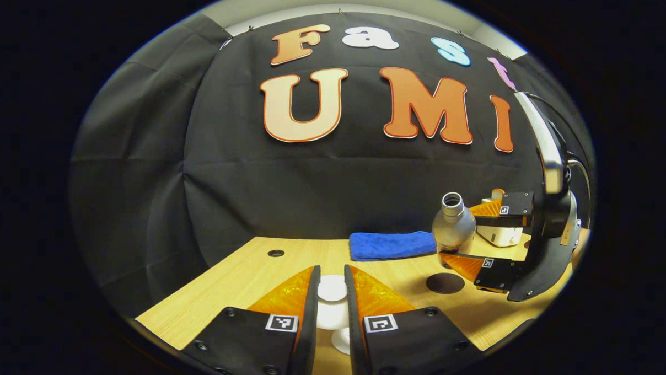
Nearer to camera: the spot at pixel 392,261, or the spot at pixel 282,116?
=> the spot at pixel 392,261
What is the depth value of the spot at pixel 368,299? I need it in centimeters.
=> around 8.5 centimeters
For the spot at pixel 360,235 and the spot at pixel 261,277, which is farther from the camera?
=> the spot at pixel 360,235
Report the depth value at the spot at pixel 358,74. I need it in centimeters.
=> around 52.0 centimeters
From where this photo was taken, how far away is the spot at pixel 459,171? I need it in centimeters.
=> around 54.1 centimeters
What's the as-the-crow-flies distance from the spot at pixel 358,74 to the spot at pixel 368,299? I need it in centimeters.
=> around 69.8 centimeters
